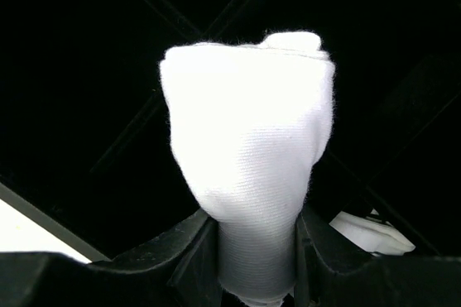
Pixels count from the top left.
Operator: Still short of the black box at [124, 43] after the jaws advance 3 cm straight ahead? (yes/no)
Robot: yes
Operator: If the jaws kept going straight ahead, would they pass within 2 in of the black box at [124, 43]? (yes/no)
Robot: no
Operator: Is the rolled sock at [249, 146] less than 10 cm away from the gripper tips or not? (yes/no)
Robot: yes
